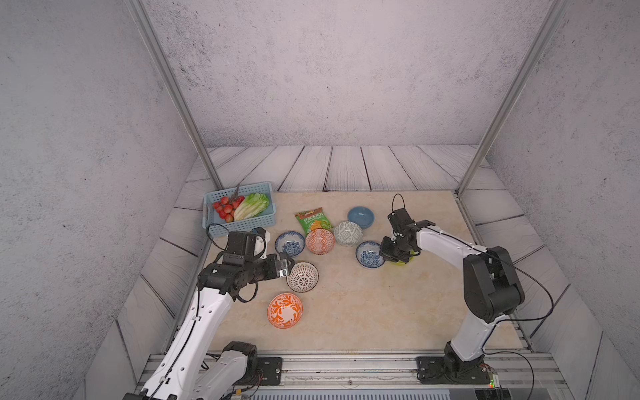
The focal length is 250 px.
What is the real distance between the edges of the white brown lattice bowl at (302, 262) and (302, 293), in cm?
10.9
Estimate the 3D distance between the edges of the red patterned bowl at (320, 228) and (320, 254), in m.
0.104
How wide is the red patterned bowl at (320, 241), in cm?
11.5
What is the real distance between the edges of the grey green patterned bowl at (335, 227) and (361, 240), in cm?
12.1
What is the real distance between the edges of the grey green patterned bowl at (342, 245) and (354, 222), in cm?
10.6
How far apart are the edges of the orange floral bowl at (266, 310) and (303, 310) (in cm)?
12.1
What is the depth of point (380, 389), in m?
0.722
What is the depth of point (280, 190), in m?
1.270
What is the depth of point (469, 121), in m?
0.997
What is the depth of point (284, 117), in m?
0.987
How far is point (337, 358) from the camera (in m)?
0.781
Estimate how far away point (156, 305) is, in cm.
80.0
